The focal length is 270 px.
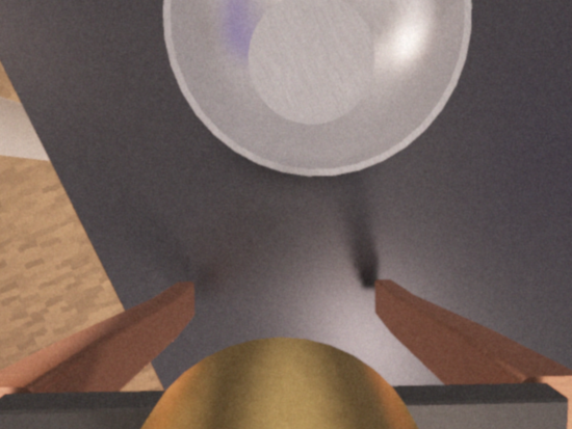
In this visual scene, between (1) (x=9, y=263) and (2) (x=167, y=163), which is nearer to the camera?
(2) (x=167, y=163)

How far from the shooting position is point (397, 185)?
15.8 centimetres

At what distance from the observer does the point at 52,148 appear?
0.524 ft

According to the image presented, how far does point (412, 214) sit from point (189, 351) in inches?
6.34

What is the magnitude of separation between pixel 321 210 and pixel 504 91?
12.7 cm

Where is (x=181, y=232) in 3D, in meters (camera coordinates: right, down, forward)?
(-0.063, 0.011, 0.163)

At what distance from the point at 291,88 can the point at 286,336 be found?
0.148m

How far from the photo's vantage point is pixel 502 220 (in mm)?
159

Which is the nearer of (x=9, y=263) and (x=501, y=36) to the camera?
(x=501, y=36)

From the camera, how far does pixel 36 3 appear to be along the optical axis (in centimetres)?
15.2

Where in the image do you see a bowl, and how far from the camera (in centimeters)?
(317, 54), 14.8 centimeters

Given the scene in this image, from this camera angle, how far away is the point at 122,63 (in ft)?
0.507

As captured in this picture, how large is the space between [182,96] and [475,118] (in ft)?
0.564

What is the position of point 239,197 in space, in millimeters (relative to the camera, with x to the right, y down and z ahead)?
(-27, -10, 160)

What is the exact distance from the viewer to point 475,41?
149 millimetres

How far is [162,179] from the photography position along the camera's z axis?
160 millimetres

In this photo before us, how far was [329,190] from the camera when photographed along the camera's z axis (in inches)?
6.25
